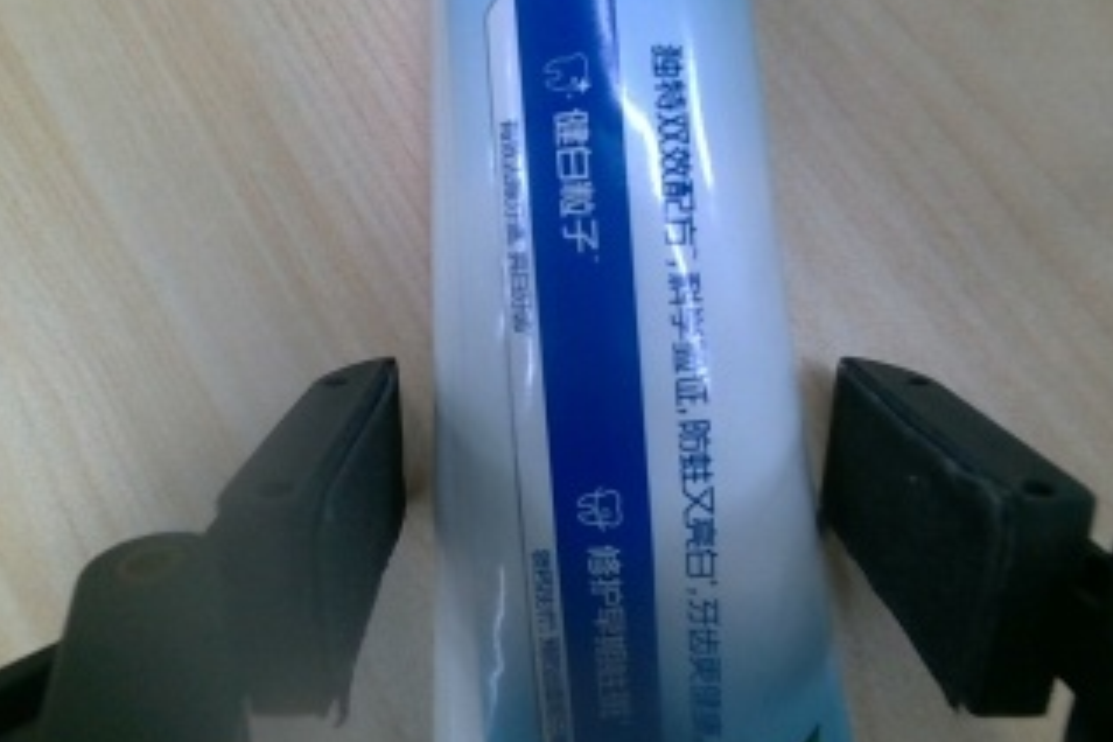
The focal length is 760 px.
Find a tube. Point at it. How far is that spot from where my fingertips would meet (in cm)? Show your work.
Where the fingertips would meet: pixel (608, 407), depth ≈ 11.2 cm
Tube: pixel (635, 652), depth ≈ 8.9 cm
Forward = object depth - fingertip depth = 8.9 - 11.2 = -2.3 cm
Right of the fingertips ≈ 0.1 cm
Down from the fingertips ≈ 2.7 cm
Distance = √(forward² + right² + down²) = √((-2.3)² + 0.1² + 2.7²) = 3.5 cm
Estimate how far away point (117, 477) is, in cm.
11.1
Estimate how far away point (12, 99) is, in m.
0.116
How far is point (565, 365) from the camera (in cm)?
8.6
